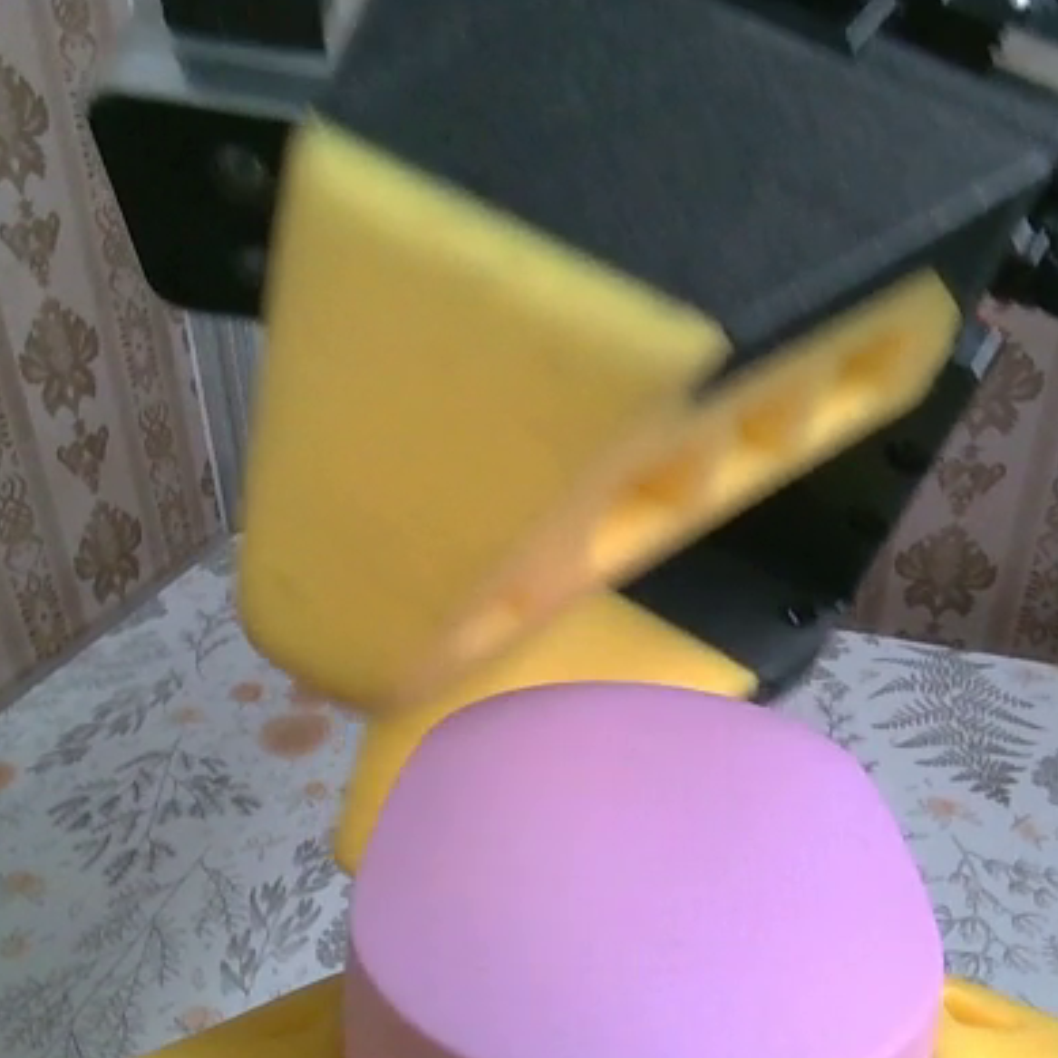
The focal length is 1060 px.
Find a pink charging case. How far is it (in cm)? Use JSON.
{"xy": [640, 1004], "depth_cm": 5.8}
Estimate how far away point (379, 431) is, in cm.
7.5
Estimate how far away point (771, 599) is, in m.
0.16
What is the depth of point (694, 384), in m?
0.07
